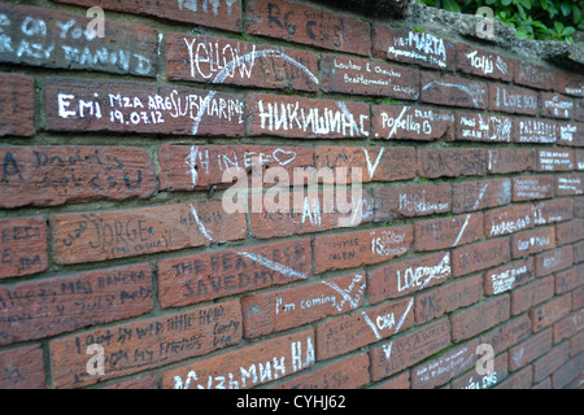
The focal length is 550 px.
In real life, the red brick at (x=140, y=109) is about 7.9 inches long.
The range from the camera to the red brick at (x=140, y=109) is 22.1 inches.
